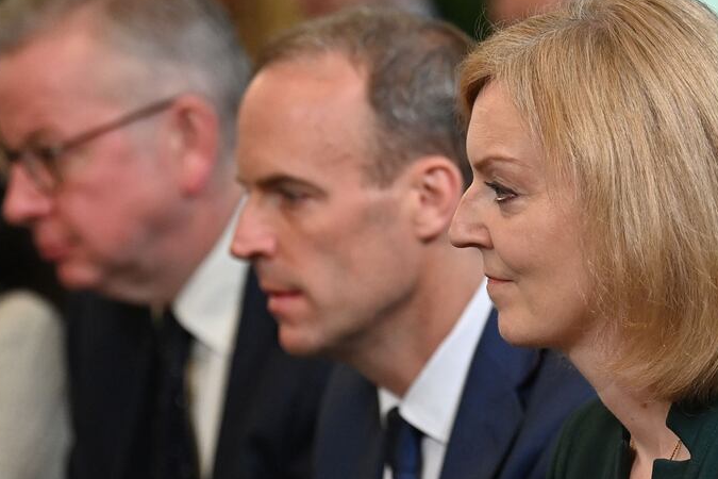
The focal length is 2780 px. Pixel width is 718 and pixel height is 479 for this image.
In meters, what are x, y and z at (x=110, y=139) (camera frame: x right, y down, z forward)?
(-0.45, -0.18, 5.08)

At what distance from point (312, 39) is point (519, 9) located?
9.16ft

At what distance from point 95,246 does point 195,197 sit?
8.0 inches

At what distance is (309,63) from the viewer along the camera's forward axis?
3.96 meters

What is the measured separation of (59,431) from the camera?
18.6 ft

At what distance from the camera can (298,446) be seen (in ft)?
15.0

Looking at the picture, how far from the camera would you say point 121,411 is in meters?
5.32

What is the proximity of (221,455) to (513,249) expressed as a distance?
195 centimetres

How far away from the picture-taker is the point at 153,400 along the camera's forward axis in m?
5.28

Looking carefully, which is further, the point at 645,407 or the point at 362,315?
the point at 362,315

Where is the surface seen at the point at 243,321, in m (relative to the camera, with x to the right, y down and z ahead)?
(-0.20, 0.14, 4.71)

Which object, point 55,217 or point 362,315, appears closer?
point 362,315

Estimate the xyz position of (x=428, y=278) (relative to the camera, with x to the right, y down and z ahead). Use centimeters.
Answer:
(10, 5, 383)

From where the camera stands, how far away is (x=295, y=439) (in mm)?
4576

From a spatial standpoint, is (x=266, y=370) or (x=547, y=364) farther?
(x=266, y=370)

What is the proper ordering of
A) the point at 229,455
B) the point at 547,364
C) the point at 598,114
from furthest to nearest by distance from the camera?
the point at 229,455 > the point at 547,364 > the point at 598,114

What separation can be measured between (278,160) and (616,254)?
1.34 metres

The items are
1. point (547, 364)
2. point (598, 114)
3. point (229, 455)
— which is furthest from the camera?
point (229, 455)

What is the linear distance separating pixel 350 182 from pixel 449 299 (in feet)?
0.70

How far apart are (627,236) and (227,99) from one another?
8.79 ft

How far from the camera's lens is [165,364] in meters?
5.12

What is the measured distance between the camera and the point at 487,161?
277 centimetres

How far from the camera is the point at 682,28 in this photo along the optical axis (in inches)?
105
